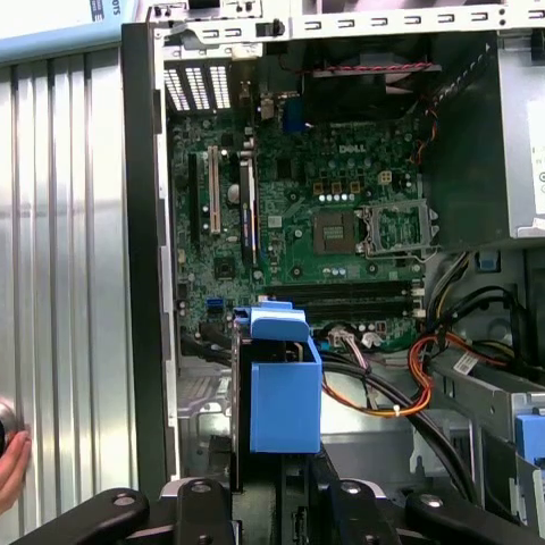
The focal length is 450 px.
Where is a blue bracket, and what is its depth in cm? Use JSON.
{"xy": [284, 386], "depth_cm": 12.1}
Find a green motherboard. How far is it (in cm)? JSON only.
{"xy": [310, 218], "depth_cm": 44.7}
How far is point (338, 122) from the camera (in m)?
0.407
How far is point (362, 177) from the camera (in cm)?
44.5
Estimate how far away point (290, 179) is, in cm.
44.9
